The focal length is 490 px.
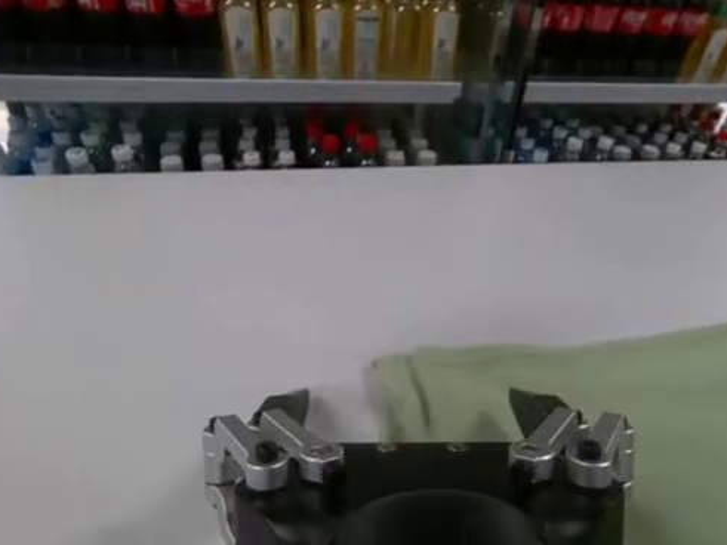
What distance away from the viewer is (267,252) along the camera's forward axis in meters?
0.32

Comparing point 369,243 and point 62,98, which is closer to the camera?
point 369,243

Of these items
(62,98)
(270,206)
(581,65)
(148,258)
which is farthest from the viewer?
(581,65)

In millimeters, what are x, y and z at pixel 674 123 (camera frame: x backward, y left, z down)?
(-1268, -830, -396)

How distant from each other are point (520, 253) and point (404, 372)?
0.14 meters

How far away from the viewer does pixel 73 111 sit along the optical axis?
3.324 ft

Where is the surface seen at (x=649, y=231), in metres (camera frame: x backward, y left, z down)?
(-0.377, -0.227, -0.032)

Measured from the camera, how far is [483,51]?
0.86 meters

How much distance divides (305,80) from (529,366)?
756 mm

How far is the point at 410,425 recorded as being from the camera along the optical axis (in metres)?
0.22

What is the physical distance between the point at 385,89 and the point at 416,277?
68.2cm

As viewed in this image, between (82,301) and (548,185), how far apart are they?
0.37 metres

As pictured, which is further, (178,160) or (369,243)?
(178,160)

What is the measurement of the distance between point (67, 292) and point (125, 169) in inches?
27.72

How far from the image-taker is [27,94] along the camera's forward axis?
79.5cm

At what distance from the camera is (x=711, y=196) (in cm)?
43.7

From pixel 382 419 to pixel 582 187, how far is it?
0.32m

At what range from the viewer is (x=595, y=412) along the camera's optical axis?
0.757 ft

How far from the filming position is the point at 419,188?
40.8 cm

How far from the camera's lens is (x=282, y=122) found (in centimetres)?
106.9

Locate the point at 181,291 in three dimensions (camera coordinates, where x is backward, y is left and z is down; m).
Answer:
(-0.286, 0.105, 0.011)

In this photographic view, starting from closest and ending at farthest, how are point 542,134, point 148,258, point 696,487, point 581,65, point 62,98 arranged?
point 696,487 → point 148,258 → point 62,98 → point 581,65 → point 542,134

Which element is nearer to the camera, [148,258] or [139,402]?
[139,402]
